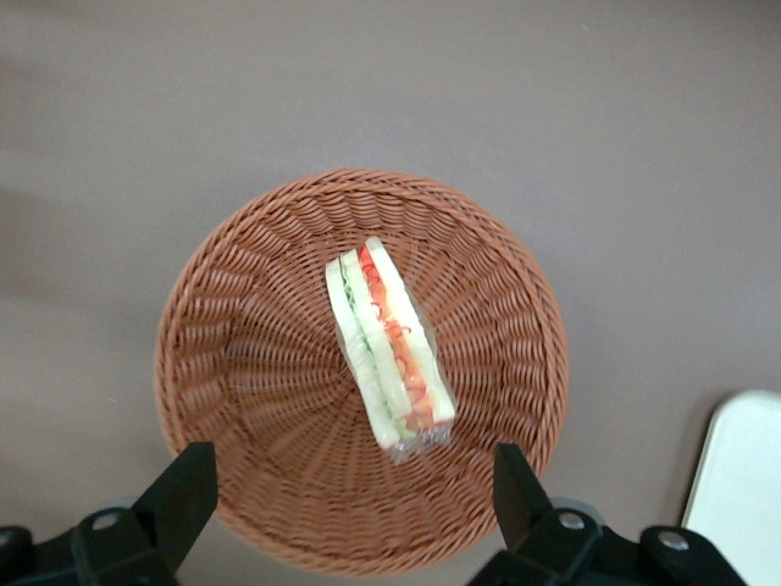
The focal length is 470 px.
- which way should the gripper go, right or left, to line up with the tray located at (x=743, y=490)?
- right
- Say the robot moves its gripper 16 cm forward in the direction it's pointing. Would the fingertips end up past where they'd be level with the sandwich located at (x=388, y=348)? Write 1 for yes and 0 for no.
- 1
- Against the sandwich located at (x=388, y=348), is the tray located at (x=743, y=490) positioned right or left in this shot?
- right
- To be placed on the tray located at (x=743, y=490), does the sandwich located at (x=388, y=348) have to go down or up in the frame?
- down
